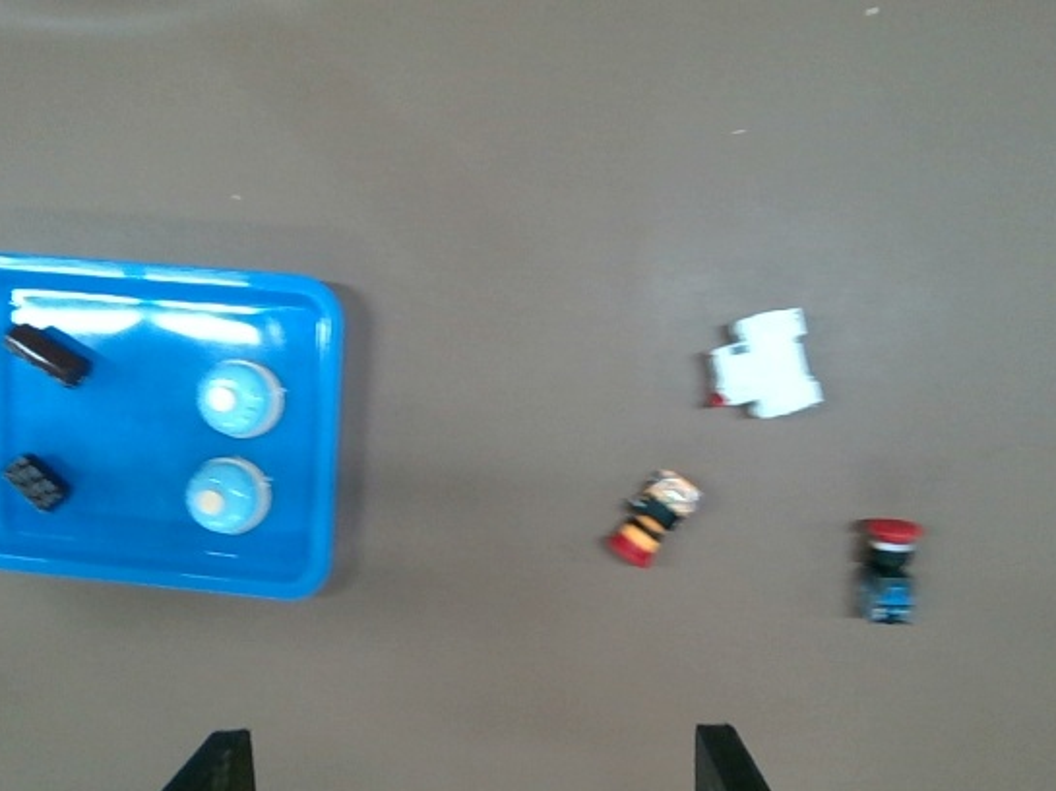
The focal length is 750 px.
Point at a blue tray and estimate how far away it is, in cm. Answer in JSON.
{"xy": [124, 435], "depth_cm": 64.4}
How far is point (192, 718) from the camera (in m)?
0.674
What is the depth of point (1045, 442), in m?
0.584
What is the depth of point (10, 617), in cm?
67.6
